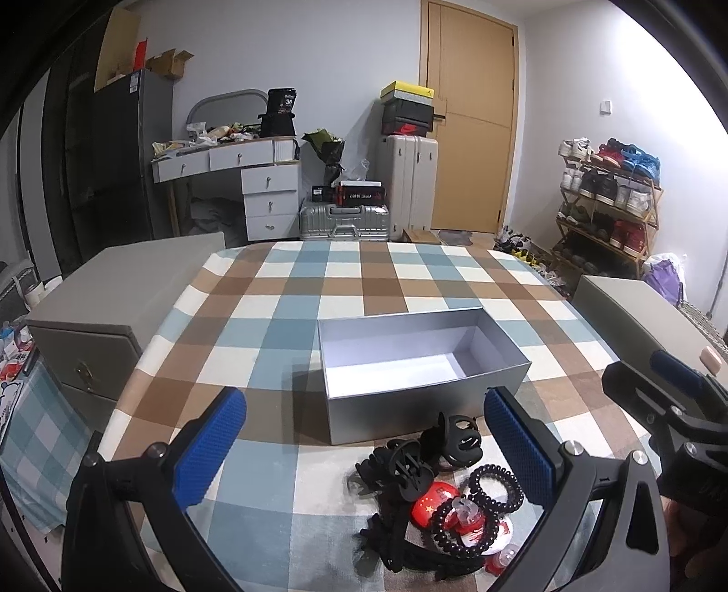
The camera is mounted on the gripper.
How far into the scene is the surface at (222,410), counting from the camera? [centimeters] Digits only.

8.5

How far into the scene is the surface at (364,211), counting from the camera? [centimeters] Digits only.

139.0

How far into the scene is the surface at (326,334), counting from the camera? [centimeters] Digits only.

27.1

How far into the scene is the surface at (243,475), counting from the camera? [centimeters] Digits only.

18.3

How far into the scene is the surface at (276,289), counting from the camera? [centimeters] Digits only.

43.6

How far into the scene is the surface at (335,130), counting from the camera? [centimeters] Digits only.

170.9

